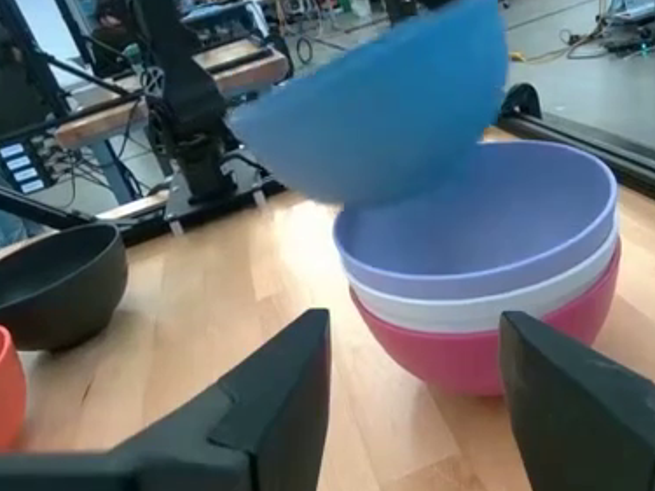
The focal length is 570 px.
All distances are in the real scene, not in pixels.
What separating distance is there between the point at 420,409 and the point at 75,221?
0.556m

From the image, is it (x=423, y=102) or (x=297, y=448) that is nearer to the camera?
(x=297, y=448)

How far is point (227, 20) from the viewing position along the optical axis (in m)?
3.219

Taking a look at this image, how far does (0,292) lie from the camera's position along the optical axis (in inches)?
21.78

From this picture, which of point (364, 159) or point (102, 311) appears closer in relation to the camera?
point (364, 159)

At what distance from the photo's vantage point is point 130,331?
528 millimetres

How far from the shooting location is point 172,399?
1.367ft

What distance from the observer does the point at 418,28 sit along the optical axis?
0.222 m

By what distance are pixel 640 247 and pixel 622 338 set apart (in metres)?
0.103

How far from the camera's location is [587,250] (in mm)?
242

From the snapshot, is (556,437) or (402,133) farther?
(402,133)

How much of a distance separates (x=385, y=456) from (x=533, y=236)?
0.162 meters

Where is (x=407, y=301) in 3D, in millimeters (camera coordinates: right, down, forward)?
(37, 25, 250)

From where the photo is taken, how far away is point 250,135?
10.30 inches

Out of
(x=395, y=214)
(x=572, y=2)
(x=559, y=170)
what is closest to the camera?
(x=559, y=170)

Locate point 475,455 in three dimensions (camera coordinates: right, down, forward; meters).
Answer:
(0.079, 0.110, 0.289)

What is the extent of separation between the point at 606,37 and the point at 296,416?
4.422 m

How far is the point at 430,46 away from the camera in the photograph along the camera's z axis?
226 millimetres

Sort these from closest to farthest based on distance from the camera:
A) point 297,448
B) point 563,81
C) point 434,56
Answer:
point 297,448 < point 434,56 < point 563,81

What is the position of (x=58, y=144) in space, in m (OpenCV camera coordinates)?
(-0.792, -0.300, 1.713)

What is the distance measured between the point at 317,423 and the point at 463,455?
232mm

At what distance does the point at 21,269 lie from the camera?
0.579 m

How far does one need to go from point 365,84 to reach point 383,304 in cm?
10.0
